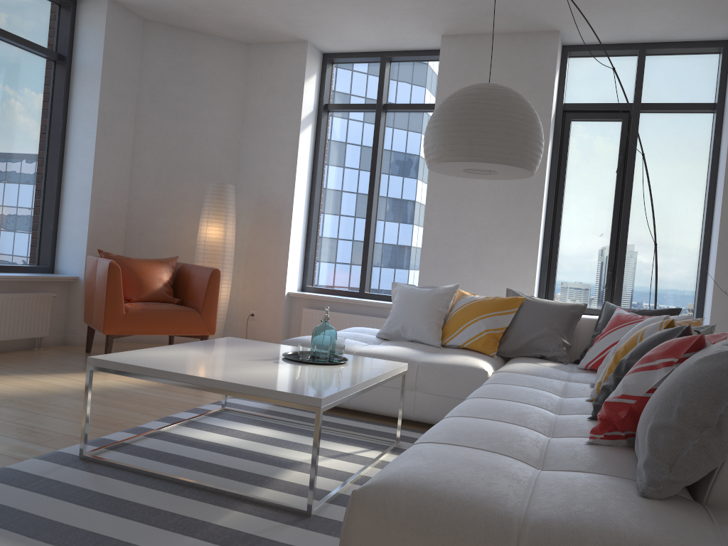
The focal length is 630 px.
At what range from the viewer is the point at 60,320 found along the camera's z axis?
5.42m

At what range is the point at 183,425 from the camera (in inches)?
130

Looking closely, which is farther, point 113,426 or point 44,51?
point 44,51

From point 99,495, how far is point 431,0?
4130 mm

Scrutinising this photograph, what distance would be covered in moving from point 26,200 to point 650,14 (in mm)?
5229

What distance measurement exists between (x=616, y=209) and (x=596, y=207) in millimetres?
170

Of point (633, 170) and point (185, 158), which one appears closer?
point (633, 170)

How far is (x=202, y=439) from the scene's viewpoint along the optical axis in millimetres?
3096

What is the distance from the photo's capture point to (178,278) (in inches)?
213

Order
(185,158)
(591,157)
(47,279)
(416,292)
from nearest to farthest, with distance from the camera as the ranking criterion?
(416,292), (47,279), (591,157), (185,158)

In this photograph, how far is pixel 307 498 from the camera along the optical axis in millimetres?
2463

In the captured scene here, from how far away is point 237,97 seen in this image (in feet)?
20.4

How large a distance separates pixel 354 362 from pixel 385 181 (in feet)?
11.0

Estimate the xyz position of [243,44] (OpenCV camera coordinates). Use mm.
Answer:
(-1185, -2249, 6202)

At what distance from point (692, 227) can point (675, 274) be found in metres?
0.42

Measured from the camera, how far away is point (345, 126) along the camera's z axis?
6349 mm

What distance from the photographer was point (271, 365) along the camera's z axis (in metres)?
2.85

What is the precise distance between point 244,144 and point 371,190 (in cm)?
134

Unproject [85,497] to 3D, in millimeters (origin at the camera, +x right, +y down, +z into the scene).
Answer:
(-1003, 809, 2273)

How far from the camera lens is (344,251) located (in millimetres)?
6333

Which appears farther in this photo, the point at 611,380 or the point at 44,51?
the point at 44,51

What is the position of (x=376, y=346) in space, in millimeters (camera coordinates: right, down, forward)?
(78, 463, 3968)

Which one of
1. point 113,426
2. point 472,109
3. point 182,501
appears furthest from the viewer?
point 113,426
